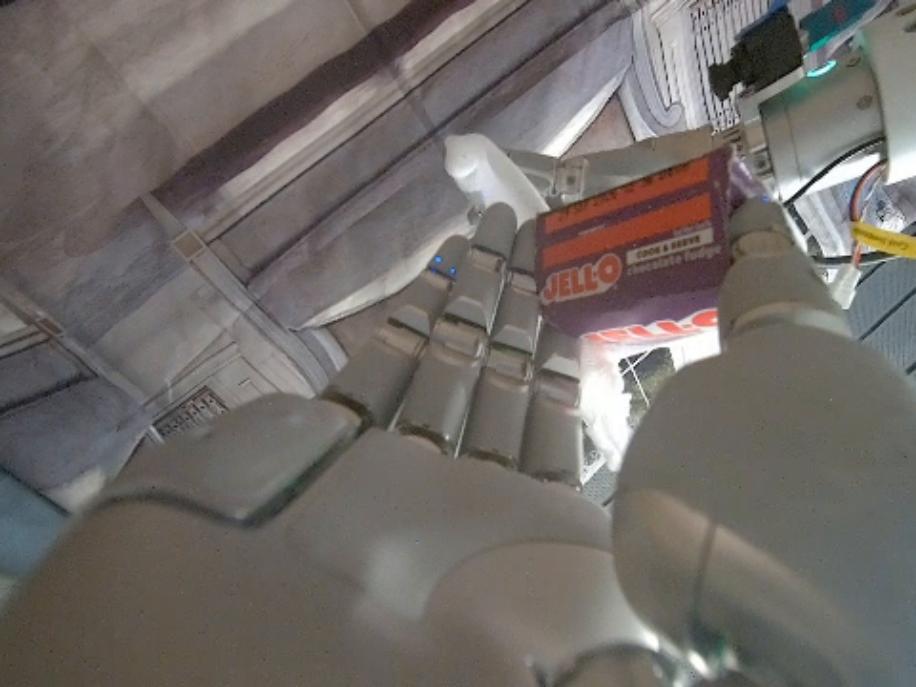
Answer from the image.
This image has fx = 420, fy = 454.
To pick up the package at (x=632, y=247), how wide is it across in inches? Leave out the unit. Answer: 2.1
